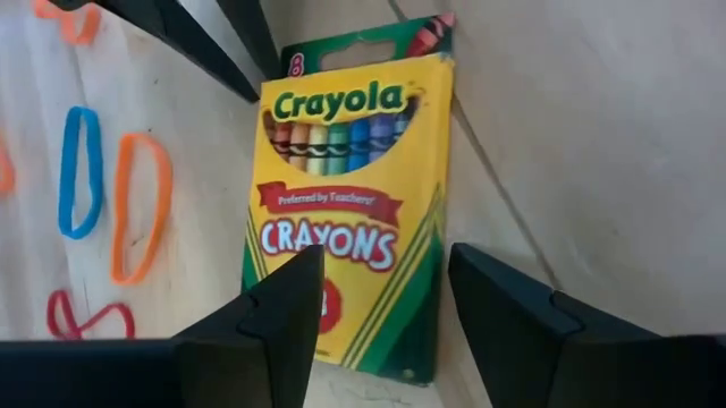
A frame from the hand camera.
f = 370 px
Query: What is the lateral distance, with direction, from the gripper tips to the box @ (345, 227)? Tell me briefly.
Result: Measured left/right from the fingertips, the box @ (345, 227) sits 1.5 cm to the left.
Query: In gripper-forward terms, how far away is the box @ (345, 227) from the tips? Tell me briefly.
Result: The remaining forward travel before the fingers are even with the box @ (345, 227) is 1.4 cm.
